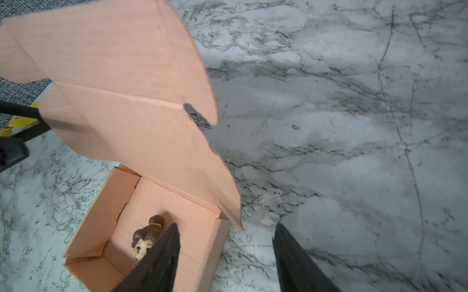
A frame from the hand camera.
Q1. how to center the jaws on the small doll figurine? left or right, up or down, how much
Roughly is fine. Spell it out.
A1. Eight centimetres left and seven centimetres down.

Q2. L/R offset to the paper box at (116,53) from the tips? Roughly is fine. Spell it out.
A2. Five centimetres left.

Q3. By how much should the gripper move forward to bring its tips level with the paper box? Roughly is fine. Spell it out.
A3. Two centimetres.

